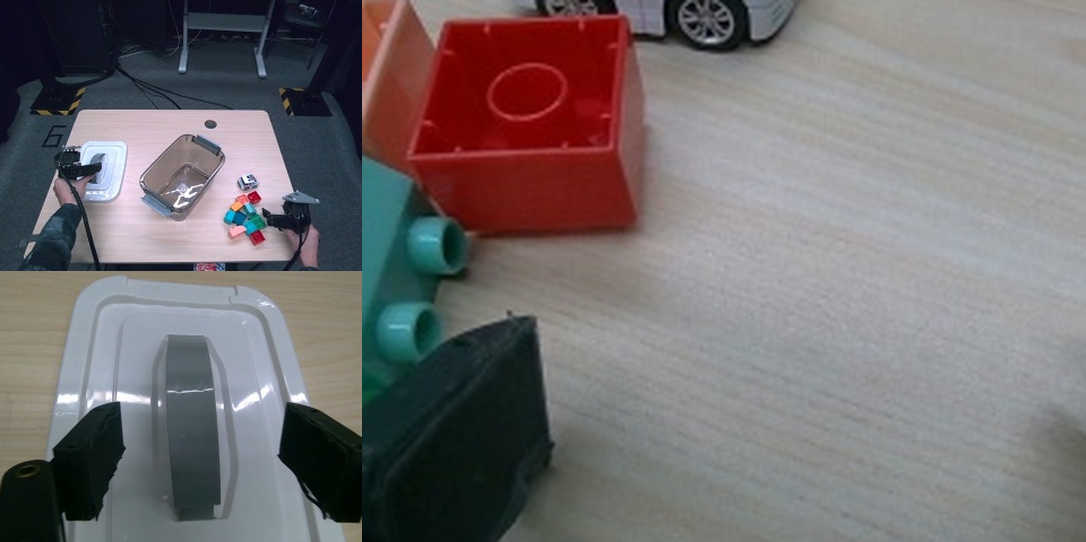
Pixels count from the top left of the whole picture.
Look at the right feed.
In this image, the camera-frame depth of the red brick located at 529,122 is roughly eleven centimetres.
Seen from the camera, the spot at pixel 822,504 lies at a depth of nine centimetres.
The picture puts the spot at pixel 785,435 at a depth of ten centimetres.
